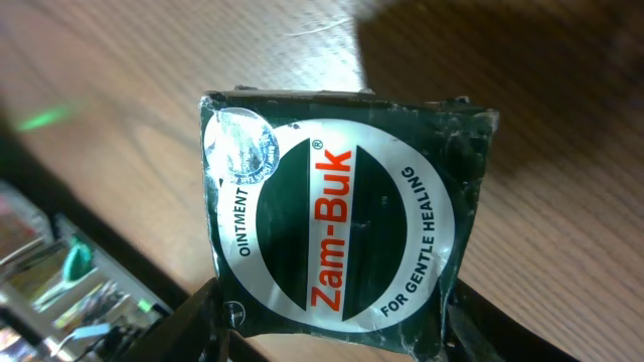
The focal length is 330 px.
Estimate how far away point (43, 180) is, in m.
0.33
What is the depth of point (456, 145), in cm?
6.0
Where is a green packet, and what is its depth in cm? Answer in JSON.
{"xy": [343, 171], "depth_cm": 6.5}
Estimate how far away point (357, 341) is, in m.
0.08
